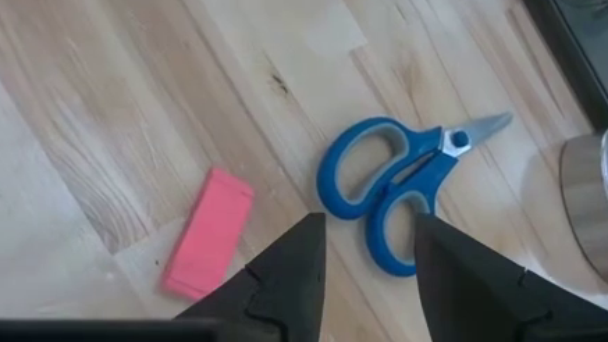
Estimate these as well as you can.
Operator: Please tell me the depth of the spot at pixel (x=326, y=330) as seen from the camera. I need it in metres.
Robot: 0.190
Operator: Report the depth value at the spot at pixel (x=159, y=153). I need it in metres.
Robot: 0.172
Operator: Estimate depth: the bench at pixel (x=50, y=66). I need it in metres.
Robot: 0.159
